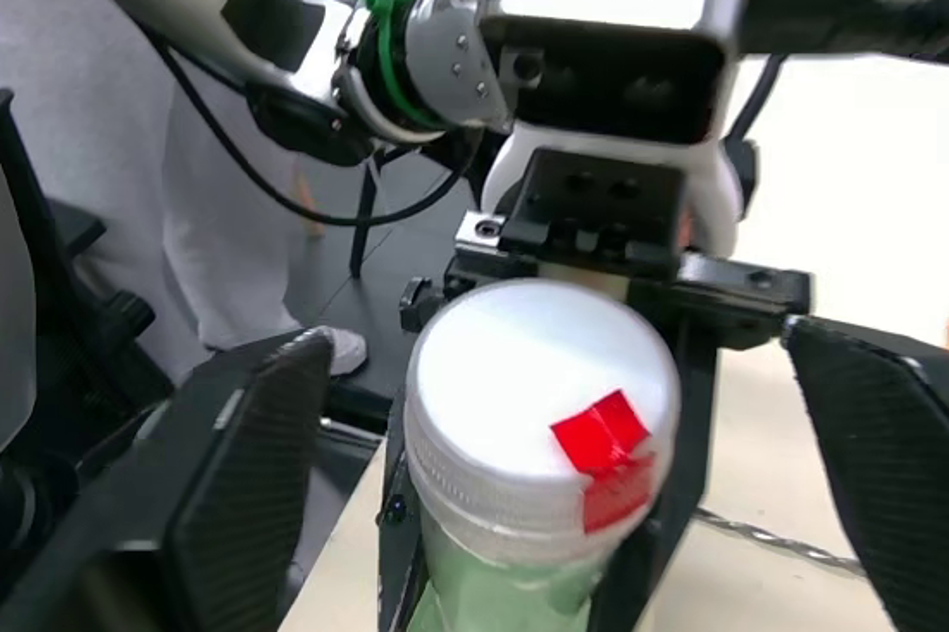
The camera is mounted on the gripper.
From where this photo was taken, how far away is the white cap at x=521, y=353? 3.9 inches
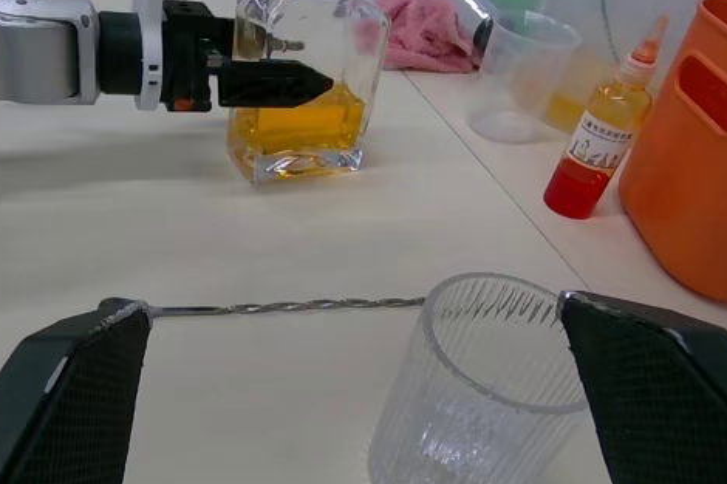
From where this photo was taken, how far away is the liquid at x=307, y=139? 16.6 inches
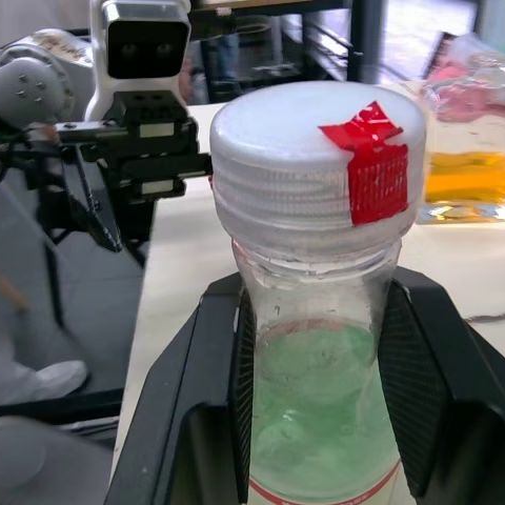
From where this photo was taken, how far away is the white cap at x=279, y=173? 2.4 inches
